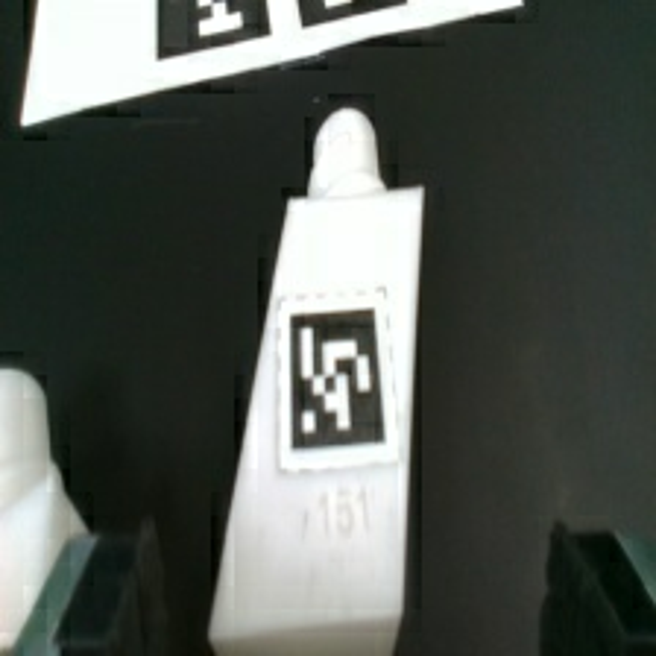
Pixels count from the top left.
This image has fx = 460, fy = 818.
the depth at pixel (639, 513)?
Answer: 0.129 meters
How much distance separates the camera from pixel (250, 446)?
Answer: 0.094 meters
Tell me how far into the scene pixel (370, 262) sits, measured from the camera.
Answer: 0.110 meters
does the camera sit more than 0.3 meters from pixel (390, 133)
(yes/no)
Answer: no
